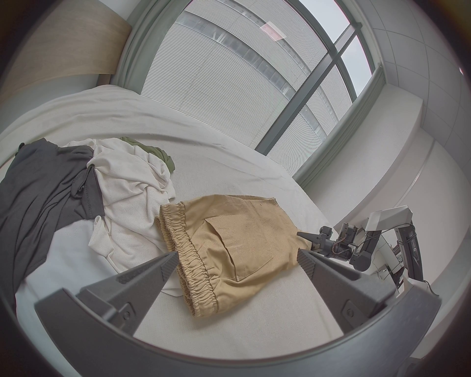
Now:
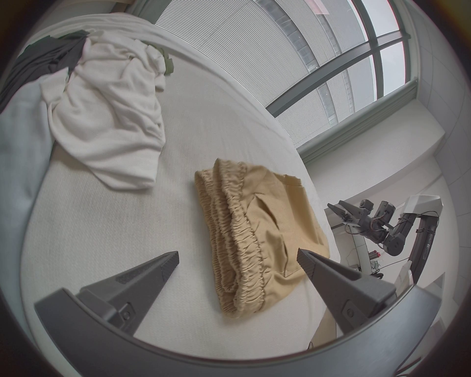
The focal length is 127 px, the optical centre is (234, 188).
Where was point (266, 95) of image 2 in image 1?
[257, 132]
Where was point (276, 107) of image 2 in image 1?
[268, 140]
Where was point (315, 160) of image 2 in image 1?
[314, 180]
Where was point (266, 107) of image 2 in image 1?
[258, 143]
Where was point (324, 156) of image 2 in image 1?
[323, 171]
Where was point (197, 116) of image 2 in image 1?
hidden
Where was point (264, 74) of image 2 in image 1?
[249, 114]
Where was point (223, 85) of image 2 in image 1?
[217, 148]
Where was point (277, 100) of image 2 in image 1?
[267, 134]
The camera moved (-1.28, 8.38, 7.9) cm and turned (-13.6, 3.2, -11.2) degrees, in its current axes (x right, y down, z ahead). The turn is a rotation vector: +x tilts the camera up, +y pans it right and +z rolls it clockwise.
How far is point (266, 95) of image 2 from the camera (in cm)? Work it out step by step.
Same point in image 1: (257, 132)
Lens distortion: too large to triangulate
Depth by eye ~ 110.2 cm
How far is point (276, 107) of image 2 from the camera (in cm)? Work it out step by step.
Same point in image 1: (268, 140)
Lens distortion: too large to triangulate
Depth by eye ~ 116.6 cm
